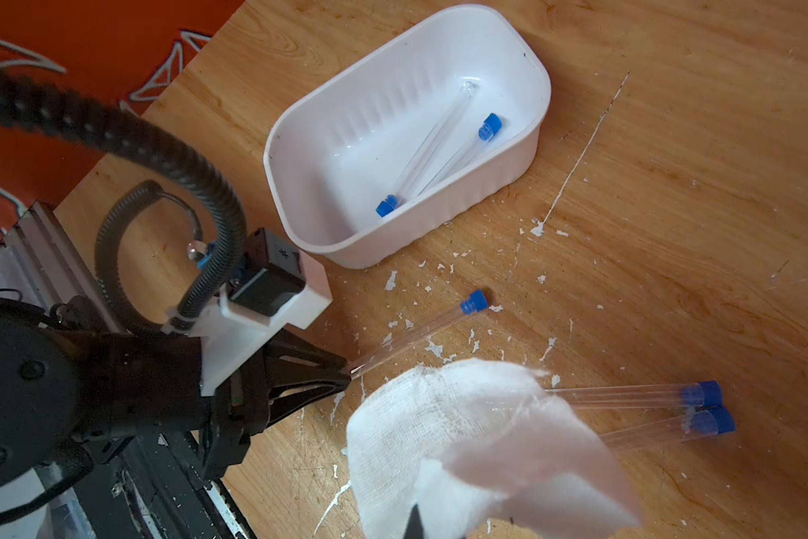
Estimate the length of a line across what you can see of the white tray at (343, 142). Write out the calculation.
Real span ≈ 24.7 cm
Opposite edges: (280, 216), (537, 58)
Span in pixels = √((537 - 280)² + (216 - 58)²) = 302 px
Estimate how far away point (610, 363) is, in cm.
27.7
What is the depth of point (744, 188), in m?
0.289
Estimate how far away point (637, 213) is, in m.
0.304
